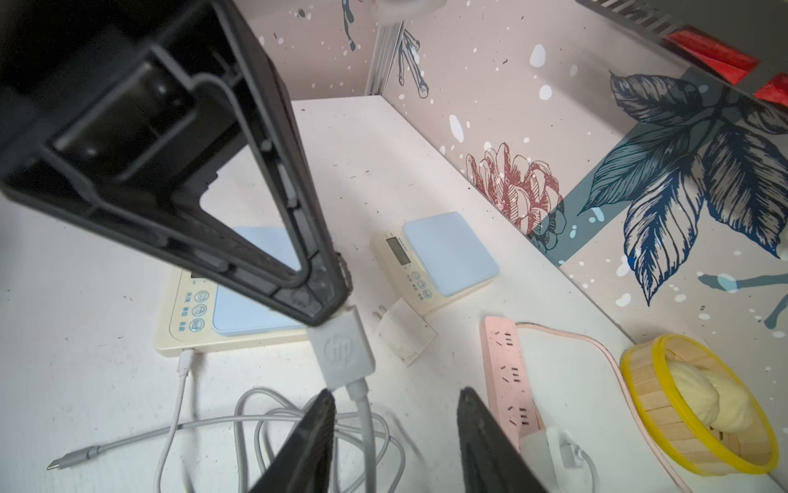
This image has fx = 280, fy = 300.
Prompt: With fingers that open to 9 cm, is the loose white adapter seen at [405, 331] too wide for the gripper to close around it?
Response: Nope.

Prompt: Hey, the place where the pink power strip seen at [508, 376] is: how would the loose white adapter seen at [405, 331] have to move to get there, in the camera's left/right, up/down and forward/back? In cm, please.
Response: Right 12.6 cm, down 6.1 cm, forward 3.3 cm.

